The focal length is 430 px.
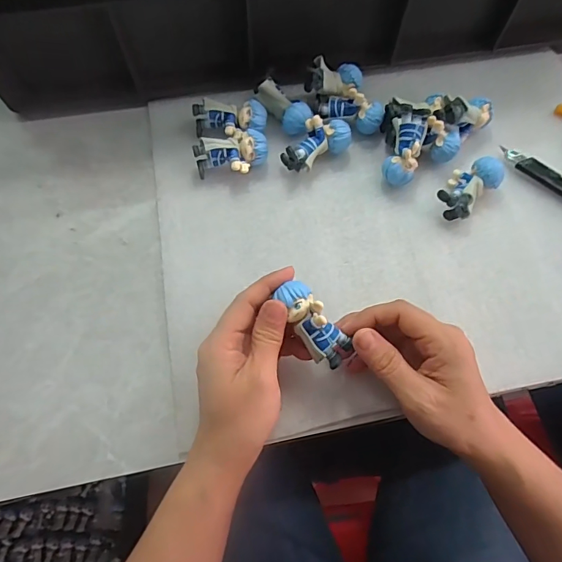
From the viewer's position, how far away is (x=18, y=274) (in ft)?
1.154

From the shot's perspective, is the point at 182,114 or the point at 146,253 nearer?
the point at 146,253

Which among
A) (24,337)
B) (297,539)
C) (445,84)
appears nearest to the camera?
(24,337)

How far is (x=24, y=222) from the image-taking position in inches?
14.50

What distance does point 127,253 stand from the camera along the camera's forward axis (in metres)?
0.359

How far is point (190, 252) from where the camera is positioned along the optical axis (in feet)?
1.151

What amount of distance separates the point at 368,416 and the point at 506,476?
0.297 ft

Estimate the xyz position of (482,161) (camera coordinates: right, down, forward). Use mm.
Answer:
(169, -100, 364)

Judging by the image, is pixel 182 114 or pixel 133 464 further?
pixel 182 114

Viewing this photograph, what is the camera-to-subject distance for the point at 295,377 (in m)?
0.314

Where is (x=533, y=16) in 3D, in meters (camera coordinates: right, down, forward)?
(0.231, -0.242, 0.398)

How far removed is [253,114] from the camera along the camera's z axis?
0.377 meters

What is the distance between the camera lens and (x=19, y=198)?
0.378 metres

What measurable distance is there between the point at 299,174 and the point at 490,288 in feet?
0.609

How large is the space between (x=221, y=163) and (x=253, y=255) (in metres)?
0.086

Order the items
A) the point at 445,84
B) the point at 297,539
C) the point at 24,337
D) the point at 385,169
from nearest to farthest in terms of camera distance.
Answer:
the point at 24,337 < the point at 385,169 < the point at 445,84 < the point at 297,539

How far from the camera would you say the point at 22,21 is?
0.333m

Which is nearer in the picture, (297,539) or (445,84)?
(445,84)

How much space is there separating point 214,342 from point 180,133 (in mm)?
220

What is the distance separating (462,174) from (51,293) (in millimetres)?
355

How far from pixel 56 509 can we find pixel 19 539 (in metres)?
0.087

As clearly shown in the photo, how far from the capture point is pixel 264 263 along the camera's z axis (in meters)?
0.350

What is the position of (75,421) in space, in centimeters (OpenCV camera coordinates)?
(-14.6, 10.0, 30.8)
